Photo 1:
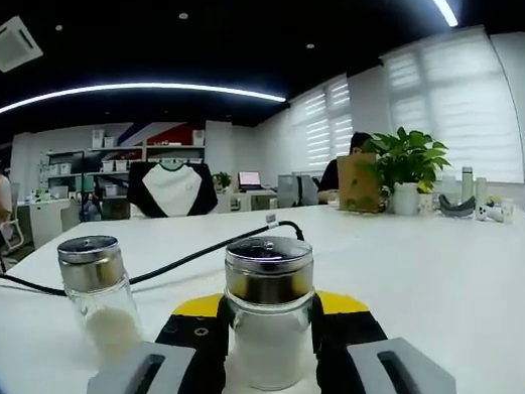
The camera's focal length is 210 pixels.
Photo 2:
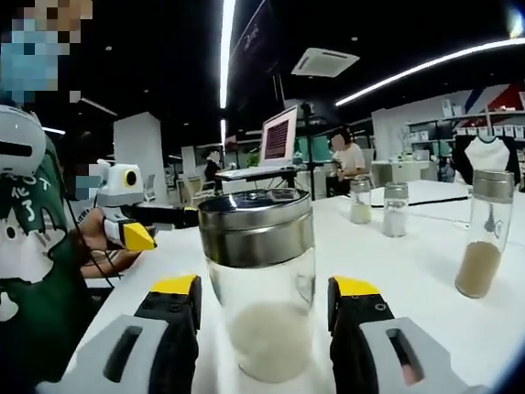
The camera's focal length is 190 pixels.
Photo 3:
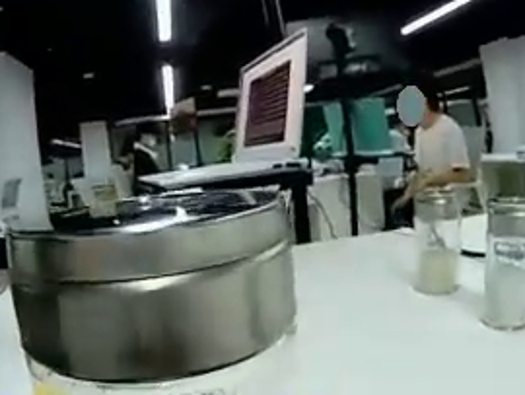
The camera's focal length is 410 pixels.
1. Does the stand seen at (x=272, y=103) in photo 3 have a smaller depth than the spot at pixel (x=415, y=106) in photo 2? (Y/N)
Y
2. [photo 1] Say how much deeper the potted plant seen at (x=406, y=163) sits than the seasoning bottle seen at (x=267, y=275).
56.9 centimeters
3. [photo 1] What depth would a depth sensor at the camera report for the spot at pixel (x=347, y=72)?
266.1 centimeters
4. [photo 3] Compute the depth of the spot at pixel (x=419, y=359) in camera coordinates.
23.2 centimeters
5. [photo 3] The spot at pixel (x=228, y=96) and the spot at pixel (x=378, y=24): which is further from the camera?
The spot at pixel (x=228, y=96)
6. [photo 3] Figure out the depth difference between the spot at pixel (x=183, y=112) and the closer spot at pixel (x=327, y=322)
393.8 centimeters
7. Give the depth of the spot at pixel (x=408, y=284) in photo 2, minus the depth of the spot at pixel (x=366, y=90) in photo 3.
-176.1 centimeters
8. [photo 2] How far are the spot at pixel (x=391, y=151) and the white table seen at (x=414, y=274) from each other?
599.4 centimeters
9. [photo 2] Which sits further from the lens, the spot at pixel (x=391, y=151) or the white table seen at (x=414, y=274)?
The spot at pixel (x=391, y=151)
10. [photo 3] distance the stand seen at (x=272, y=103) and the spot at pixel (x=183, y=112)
362.1 centimeters
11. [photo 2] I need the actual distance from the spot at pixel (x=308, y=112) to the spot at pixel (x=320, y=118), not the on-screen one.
14.0 centimeters
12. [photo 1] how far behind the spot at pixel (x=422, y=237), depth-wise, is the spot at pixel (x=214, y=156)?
447.4 centimeters
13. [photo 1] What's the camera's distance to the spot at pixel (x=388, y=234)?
43.9 centimeters
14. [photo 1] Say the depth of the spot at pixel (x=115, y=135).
385.6 centimeters
